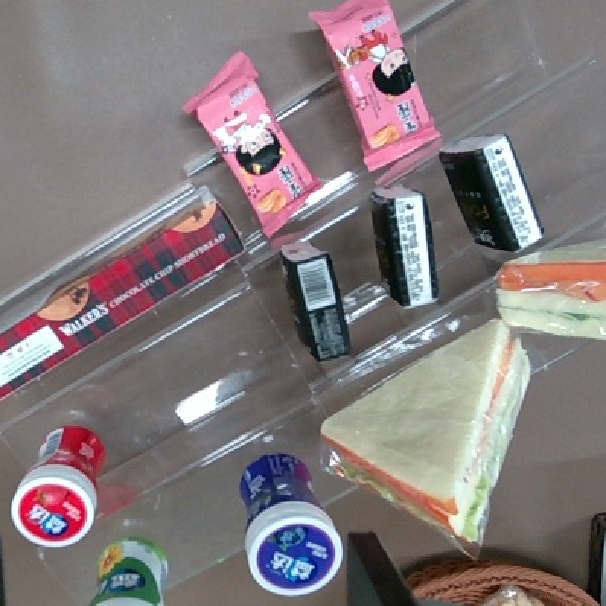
jaw alignment to the biscuit box at x=96, y=312 (inches):
left: 3.0, up: 1.5
gripper approach offset of the biscuit box at x=96, y=312 (inches):
10.4
the sandwich at x=600, y=294 approach-axis distance ahead of gripper (inches):
7.5
hand lateral shift for the sandwich at x=600, y=294 (inches):
right: 9.0
the sandwich at x=600, y=294 up/down from approach axis (gripper frame) (inches):
up: 2.1
